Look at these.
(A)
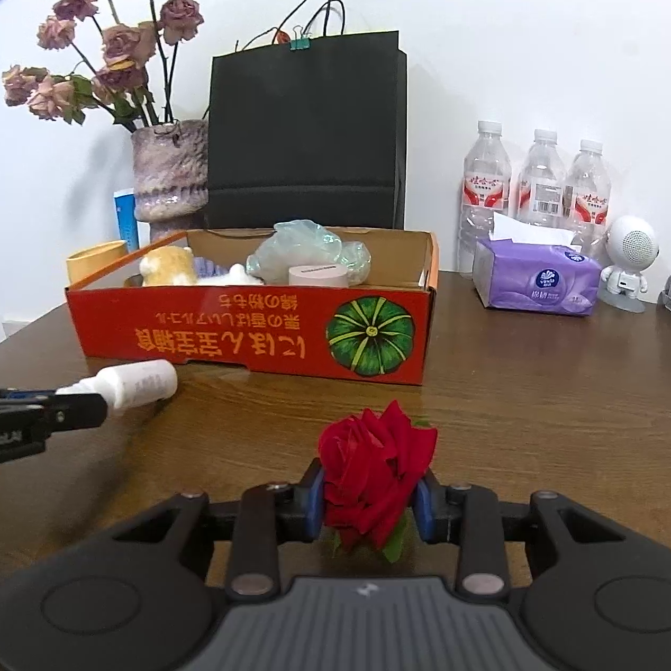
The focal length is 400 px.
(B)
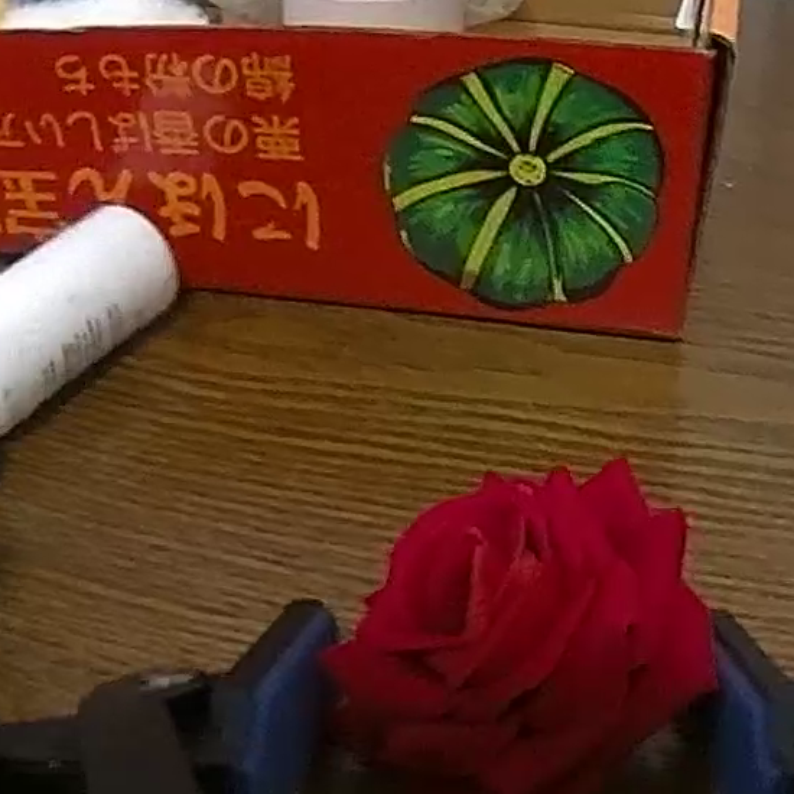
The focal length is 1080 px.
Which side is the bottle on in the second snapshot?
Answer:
Left
